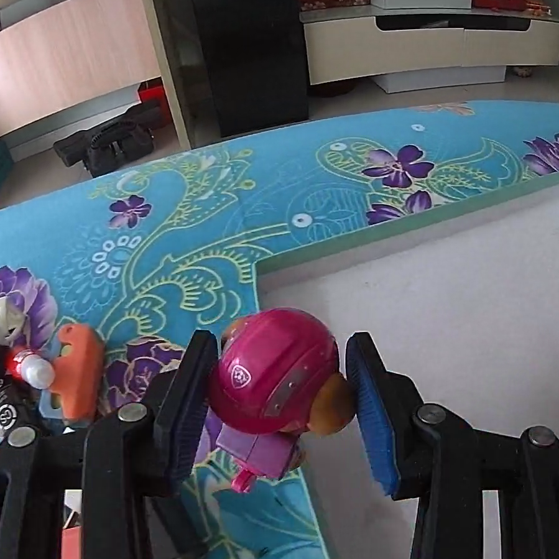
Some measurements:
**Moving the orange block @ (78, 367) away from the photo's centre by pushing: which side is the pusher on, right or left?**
right

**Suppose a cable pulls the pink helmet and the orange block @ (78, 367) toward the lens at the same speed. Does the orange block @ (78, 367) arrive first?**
no

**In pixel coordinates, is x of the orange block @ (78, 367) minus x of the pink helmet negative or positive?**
negative

